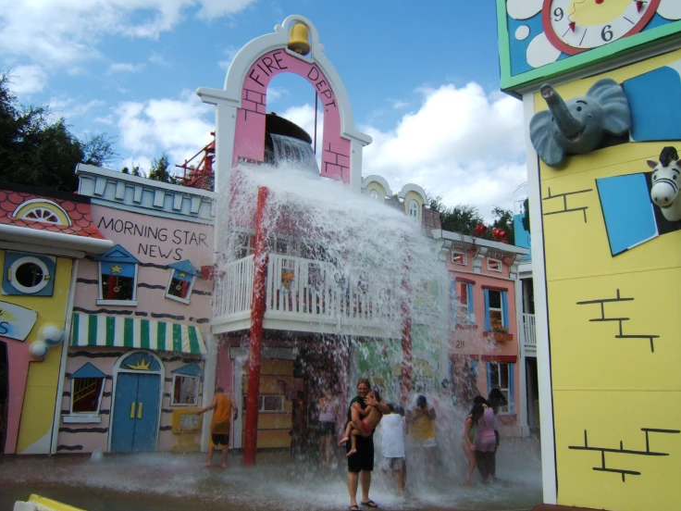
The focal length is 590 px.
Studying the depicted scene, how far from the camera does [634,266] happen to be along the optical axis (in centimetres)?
529

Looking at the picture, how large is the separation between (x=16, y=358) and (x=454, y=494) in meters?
7.71

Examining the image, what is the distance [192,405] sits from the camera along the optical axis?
12.0 m

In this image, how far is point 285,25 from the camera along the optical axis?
1464 cm

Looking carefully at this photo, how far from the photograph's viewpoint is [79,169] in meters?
11.5

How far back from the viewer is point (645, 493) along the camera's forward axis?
4.89 metres

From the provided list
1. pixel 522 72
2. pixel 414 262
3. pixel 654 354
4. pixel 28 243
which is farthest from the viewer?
pixel 414 262

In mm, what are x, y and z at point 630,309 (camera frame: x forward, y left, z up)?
(5244, -2585, -482)

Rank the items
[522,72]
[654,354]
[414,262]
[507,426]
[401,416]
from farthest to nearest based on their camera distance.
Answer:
[507,426] → [414,262] → [401,416] → [522,72] → [654,354]

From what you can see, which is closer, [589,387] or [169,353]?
[589,387]

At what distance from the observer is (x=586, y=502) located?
17.1 feet

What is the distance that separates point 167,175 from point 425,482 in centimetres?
1893

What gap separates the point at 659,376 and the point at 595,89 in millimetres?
2732

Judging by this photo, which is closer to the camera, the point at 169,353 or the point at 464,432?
the point at 464,432

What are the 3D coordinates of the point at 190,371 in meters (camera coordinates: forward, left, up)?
(11.97, 3.06, -2.36)

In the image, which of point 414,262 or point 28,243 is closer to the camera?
point 28,243

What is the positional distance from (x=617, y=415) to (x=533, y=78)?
346 centimetres

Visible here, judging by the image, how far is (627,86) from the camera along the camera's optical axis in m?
5.62

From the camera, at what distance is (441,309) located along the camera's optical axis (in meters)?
16.6

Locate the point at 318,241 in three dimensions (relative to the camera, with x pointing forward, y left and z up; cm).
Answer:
(1201, 44, 29)

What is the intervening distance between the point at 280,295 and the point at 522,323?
11007 mm

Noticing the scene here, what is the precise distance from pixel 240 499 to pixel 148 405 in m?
4.94

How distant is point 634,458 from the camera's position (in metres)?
4.98
